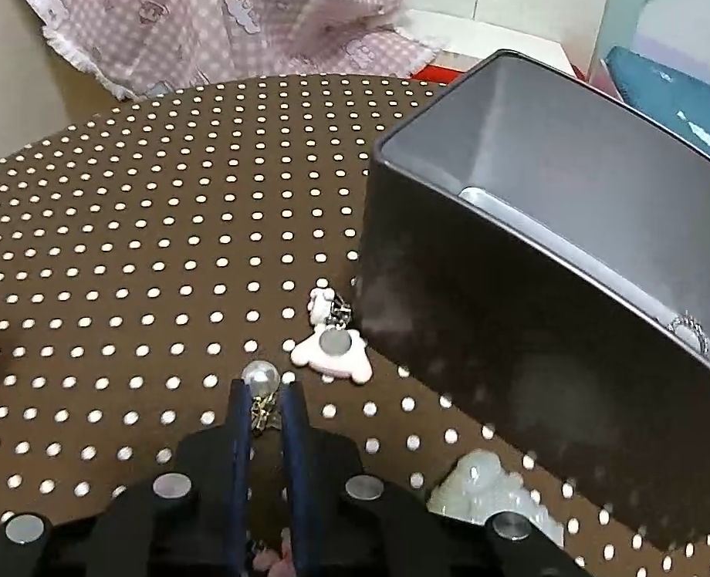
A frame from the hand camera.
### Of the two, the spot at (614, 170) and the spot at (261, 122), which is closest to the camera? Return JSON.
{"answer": "spot at (614, 170)"}

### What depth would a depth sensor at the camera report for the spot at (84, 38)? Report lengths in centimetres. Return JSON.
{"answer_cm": 65.1}

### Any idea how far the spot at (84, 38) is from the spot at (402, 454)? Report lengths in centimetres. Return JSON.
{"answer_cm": 85.6}

